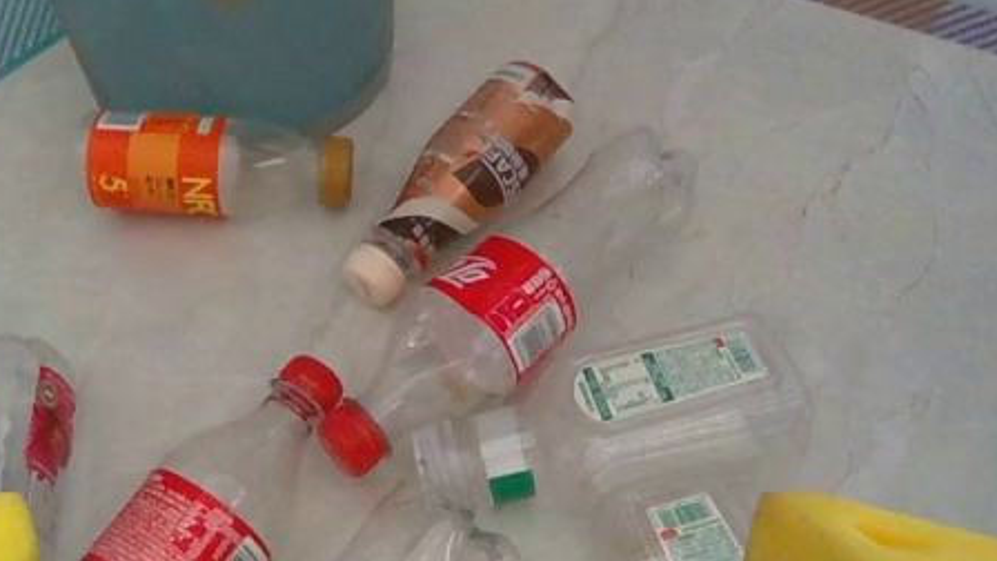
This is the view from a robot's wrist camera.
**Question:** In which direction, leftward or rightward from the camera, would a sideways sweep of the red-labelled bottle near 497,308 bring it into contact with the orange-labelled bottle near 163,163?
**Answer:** leftward

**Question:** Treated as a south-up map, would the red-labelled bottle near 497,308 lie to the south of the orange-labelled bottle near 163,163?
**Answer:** no

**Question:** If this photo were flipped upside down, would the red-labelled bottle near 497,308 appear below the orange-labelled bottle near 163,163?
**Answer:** no

